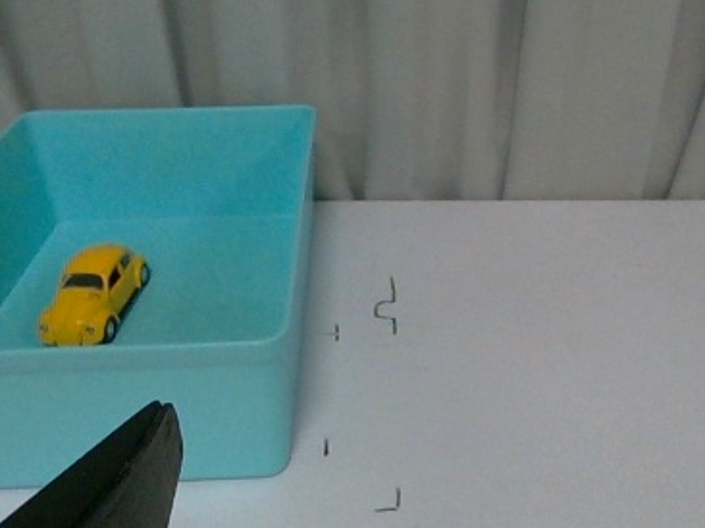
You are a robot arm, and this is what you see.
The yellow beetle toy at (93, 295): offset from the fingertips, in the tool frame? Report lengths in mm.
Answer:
208 left, 202 down and 330 forward
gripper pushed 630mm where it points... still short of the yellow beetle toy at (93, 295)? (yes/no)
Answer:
no
